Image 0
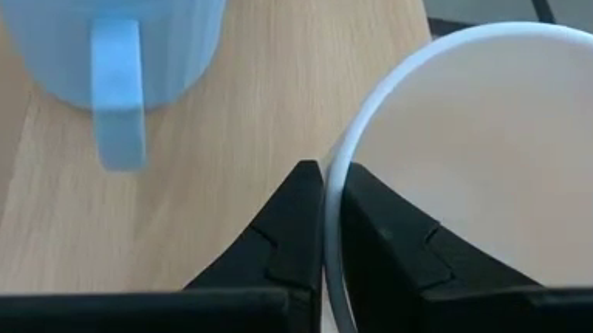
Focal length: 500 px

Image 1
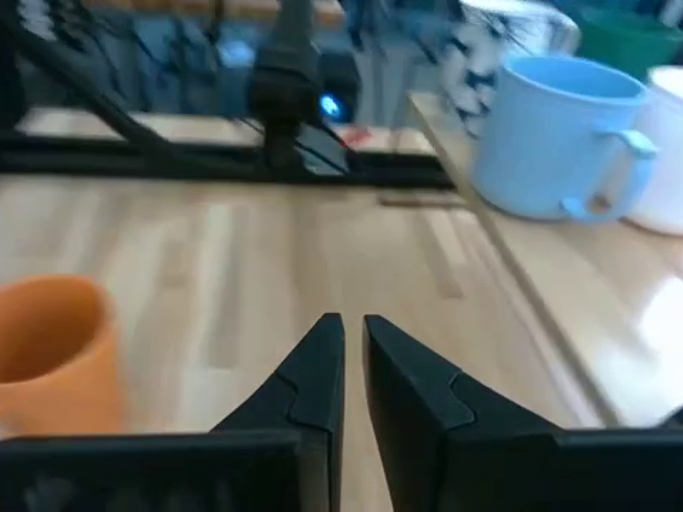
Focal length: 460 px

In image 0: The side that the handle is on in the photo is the left.
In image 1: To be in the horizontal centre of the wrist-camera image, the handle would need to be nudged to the left.
